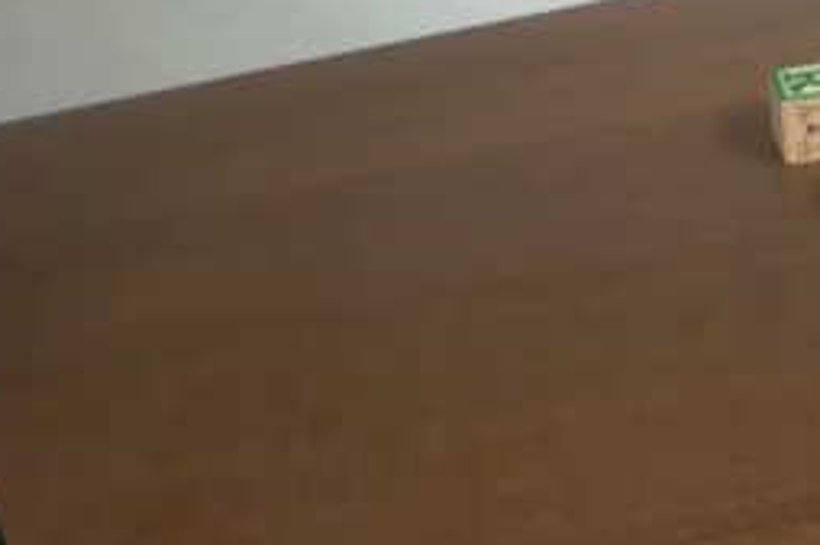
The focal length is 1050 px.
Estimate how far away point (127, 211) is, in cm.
51.9
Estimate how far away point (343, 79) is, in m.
0.599
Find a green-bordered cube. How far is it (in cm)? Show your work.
Location: (805, 88)
Opposite edges: (807, 62), (818, 159)
Size in the image = sqrt((818 - 807)**2 + (159 - 62)**2) = 98 px
True size ~ 4.0 cm
Depth = focal length * true size / size in the image = 1050 * 4.0 / 98 = 42.9 cm
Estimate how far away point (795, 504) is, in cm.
29.1
